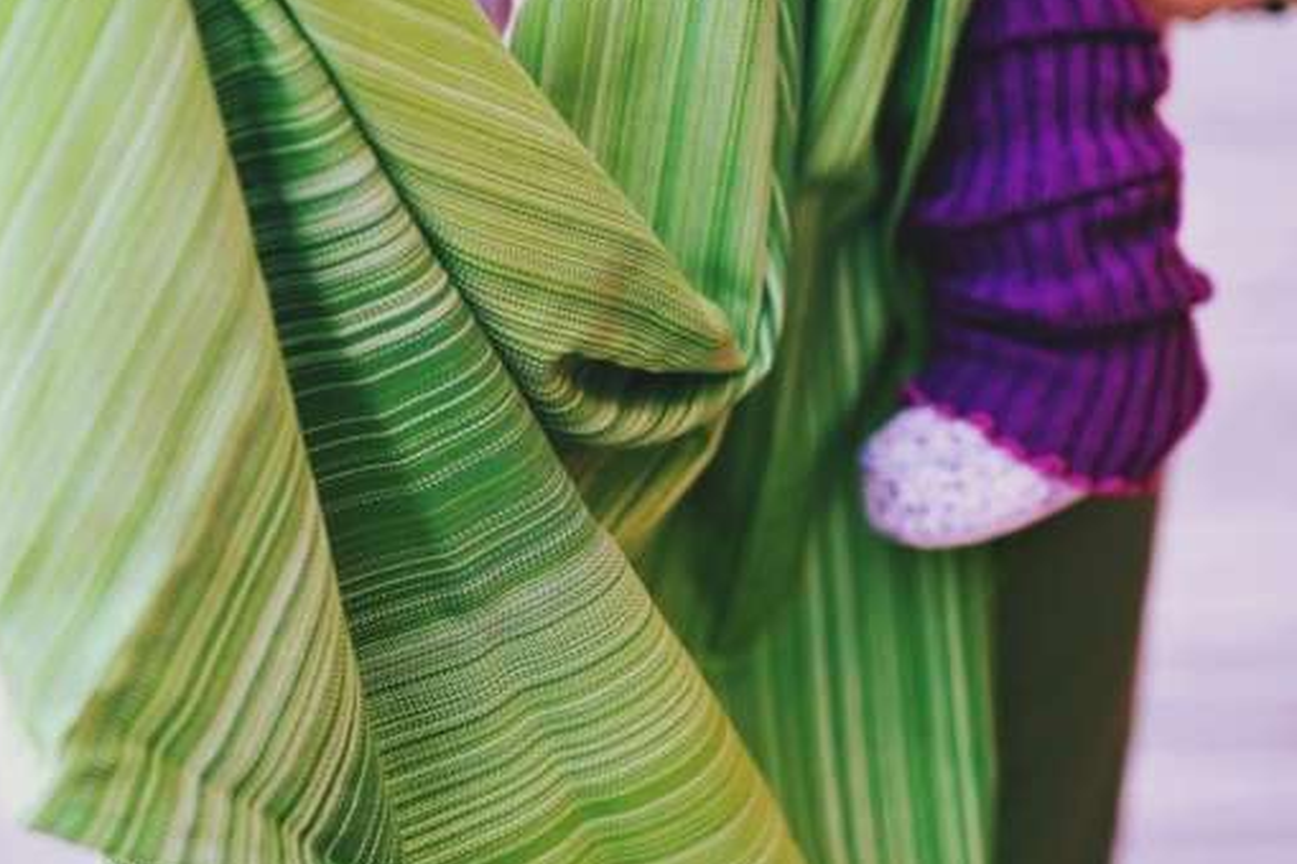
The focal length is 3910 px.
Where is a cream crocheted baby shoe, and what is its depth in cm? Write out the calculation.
Location: (951, 482)
Endpoints: (862, 465), (1076, 503)
Size in the image = sqrt((1076 - 862)^2 + (503 - 465)^2) = 217 px
Actual size ≈ 7.5 cm
Distance = focal length * actual size / size in the image = 3910 * 7.5 / 217 = 135.1 cm
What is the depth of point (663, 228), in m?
1.265
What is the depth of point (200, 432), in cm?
110.2
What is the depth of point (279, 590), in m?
1.134
